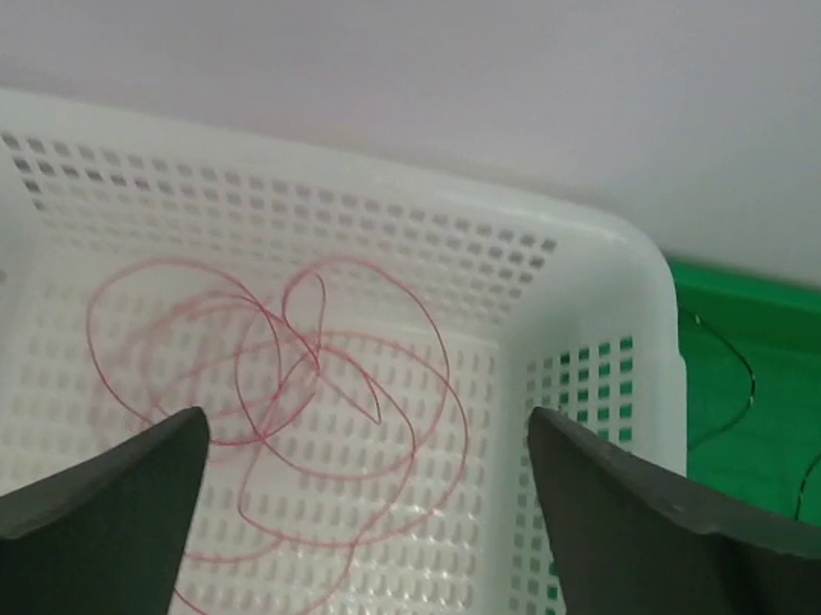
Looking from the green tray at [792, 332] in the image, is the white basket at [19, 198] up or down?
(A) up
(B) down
A
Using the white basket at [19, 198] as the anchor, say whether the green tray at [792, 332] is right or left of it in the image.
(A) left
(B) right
B
